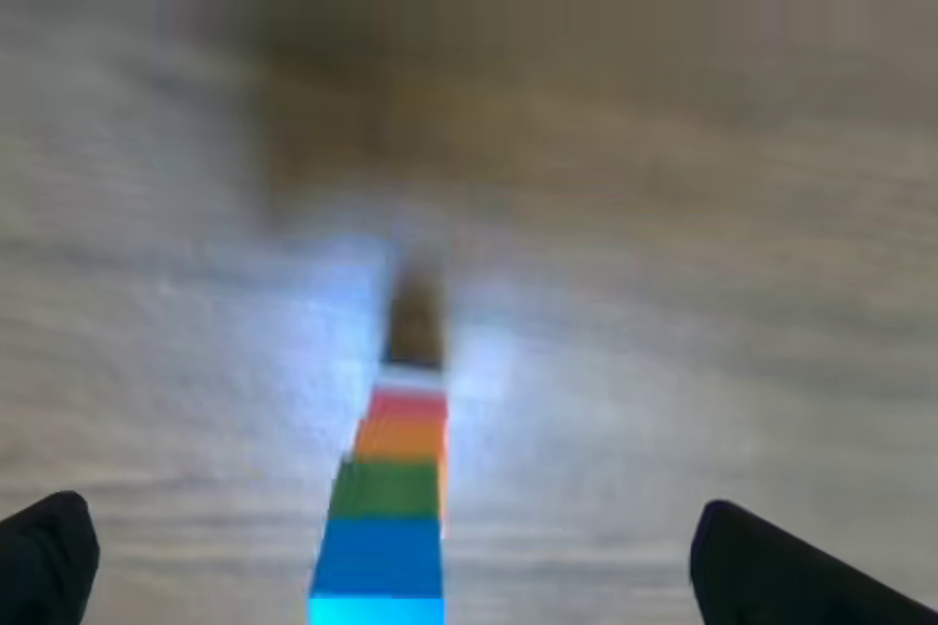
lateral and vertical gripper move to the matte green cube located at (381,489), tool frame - Left: 0.1 inches / down: 1.0 inches.
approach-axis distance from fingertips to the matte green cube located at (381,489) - 1.5 inches.
